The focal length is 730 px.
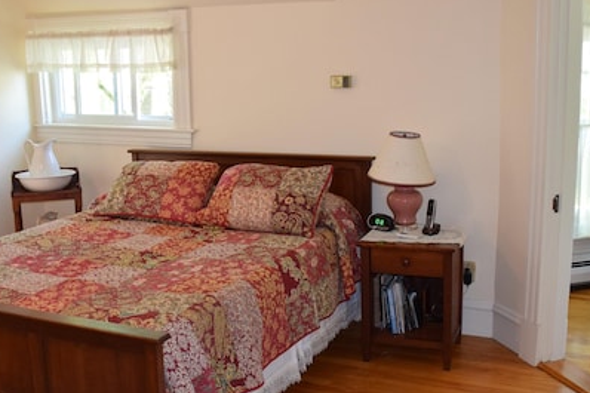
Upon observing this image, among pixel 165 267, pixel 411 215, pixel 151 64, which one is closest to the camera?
pixel 165 267

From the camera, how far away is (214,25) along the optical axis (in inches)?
171

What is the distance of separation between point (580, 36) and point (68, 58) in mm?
3087

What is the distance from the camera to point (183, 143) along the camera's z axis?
4.55 m

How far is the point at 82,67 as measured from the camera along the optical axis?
467 centimetres

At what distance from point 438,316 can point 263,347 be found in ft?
4.32

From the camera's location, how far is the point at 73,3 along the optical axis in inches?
183

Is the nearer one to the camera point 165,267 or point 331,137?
point 165,267

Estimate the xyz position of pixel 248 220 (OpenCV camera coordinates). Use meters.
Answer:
(-0.24, 0.12, 3.73)

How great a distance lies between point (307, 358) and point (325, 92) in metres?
1.52

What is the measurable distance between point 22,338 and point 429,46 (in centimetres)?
247

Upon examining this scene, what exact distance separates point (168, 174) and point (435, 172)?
57.9 inches

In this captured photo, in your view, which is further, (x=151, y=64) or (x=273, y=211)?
(x=151, y=64)

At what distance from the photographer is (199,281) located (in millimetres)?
2891

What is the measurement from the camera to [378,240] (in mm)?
3596

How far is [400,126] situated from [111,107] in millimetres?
2011

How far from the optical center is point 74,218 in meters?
4.08

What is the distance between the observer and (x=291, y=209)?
3646mm

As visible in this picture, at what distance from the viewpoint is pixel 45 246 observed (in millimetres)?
3474

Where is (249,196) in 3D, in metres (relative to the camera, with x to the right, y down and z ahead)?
(-0.24, 0.00, 3.78)

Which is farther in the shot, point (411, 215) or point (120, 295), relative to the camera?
point (411, 215)

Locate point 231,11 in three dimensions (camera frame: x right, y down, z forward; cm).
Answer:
(-37, -108, 428)

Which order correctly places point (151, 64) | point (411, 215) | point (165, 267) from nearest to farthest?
point (165, 267) → point (411, 215) → point (151, 64)
